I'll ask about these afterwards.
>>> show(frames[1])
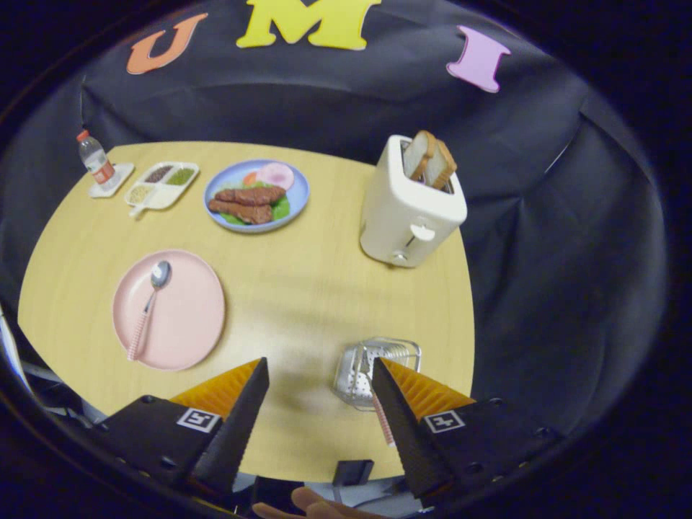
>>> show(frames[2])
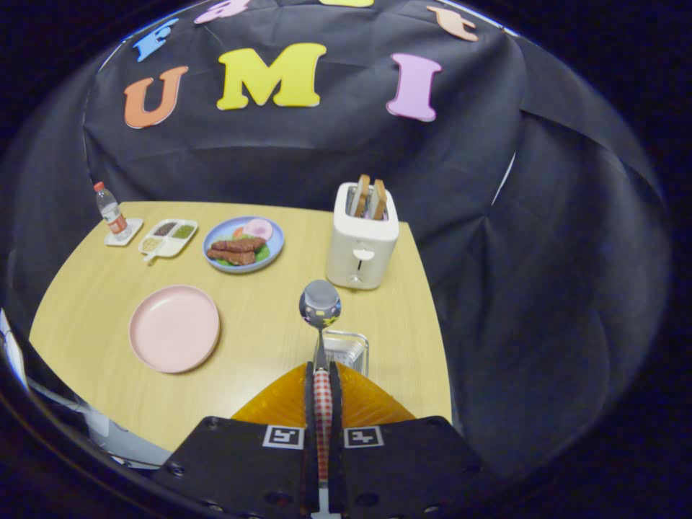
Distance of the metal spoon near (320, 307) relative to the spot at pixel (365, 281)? My estimate is 11.9 in.
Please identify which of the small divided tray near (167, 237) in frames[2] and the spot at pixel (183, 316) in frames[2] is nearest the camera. The spot at pixel (183, 316) in frames[2] is closer.
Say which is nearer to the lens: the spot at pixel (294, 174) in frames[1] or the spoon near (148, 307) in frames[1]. The spoon near (148, 307) in frames[1] is closest.
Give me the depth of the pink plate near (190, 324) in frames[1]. About 10.9 in.
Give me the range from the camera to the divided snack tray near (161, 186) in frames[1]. About 14.5 in from the camera.
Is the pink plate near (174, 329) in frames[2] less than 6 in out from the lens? no
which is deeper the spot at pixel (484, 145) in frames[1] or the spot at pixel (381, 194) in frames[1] Probably the spot at pixel (484, 145) in frames[1].
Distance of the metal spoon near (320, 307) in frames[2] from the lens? About 7.2 in from the camera.
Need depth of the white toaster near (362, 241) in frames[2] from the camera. Its depth is about 16.1 in.
